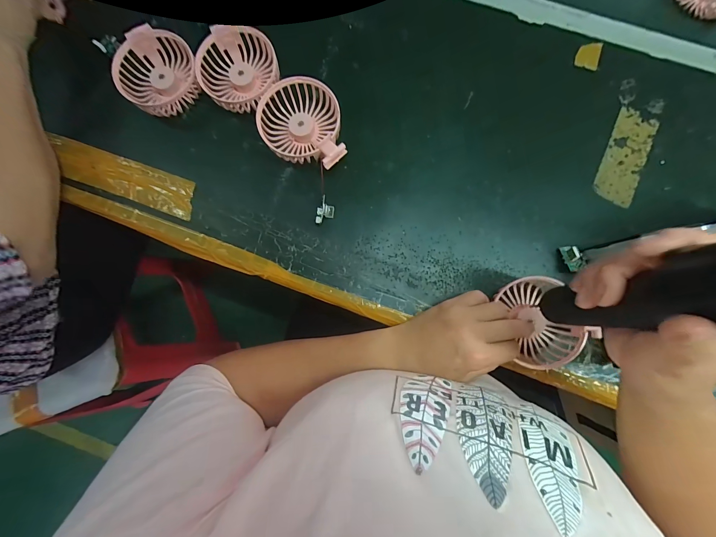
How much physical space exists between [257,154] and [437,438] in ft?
1.12

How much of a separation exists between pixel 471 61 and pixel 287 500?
18.09 inches

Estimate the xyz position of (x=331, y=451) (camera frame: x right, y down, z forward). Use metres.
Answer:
(-0.018, 0.120, 0.208)

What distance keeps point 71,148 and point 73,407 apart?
515 millimetres

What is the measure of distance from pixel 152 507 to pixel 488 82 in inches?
19.09

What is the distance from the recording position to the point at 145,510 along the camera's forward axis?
0.583 feet

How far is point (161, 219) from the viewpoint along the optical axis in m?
0.36

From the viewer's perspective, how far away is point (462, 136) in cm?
36.7

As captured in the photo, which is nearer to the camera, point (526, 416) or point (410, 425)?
point (410, 425)

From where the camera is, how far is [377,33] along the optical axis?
38.7cm

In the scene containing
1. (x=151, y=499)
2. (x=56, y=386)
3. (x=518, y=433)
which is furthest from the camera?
(x=56, y=386)

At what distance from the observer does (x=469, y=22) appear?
381mm

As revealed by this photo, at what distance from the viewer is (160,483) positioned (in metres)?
0.19

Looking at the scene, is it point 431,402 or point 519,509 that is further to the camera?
point 431,402

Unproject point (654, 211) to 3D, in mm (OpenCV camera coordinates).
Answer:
(328, -63, 350)

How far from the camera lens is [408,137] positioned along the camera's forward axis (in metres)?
0.37

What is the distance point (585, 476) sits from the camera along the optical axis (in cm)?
21.5

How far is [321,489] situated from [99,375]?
62.4 cm

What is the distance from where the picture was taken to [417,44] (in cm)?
38.4

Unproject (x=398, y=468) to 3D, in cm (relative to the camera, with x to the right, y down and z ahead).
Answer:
(2.6, 12.9, 20.4)

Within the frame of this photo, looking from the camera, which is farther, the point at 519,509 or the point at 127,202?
the point at 127,202

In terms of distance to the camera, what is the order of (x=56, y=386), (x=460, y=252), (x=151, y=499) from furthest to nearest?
(x=56, y=386) > (x=460, y=252) > (x=151, y=499)

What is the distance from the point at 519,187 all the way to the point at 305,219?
24.5 centimetres
